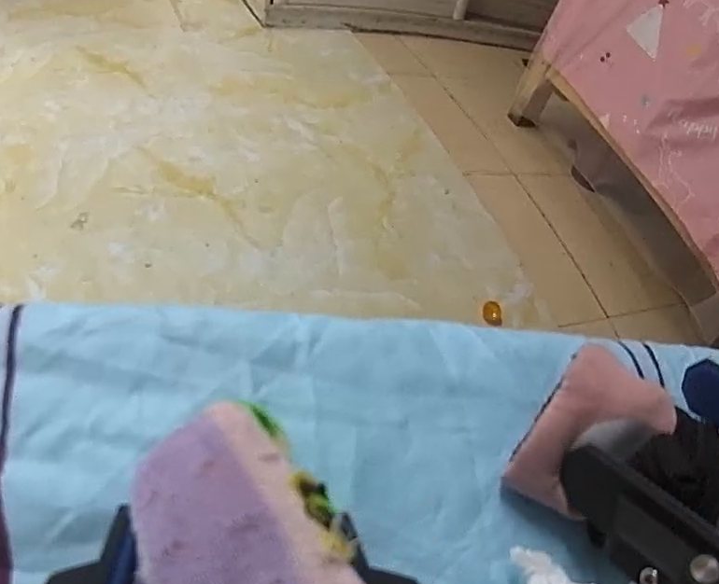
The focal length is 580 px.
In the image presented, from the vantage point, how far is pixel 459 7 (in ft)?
6.710

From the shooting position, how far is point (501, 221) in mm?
1470

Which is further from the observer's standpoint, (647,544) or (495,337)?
(495,337)

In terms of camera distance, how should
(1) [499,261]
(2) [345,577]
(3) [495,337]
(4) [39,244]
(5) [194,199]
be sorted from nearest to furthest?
(2) [345,577]
(3) [495,337]
(4) [39,244]
(5) [194,199]
(1) [499,261]

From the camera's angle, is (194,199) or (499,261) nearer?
(194,199)

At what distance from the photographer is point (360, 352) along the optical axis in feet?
0.512

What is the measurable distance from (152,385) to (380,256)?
1140 mm

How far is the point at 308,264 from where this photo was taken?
119.7cm

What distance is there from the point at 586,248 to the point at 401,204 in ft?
1.790

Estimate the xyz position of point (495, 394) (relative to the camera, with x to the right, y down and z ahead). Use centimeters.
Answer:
(4.0, 2.8, 16.2)

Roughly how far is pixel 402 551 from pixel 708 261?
143.1 cm

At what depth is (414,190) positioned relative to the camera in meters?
1.443

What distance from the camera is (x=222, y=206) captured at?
1.238 meters

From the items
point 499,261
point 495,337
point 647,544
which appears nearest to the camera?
point 647,544

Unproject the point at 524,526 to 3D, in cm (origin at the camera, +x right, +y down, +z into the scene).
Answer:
(4.6, 5.9, 14.0)

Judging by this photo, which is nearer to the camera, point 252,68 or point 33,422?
point 33,422

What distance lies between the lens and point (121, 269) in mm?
1068

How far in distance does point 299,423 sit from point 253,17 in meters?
2.030

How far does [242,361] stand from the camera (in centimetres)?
14.4

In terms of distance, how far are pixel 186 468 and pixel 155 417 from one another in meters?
0.036

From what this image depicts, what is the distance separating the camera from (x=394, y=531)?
0.129 meters

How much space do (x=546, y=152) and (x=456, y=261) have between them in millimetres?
708

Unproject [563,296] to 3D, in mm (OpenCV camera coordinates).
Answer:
(506, -6, 1364)
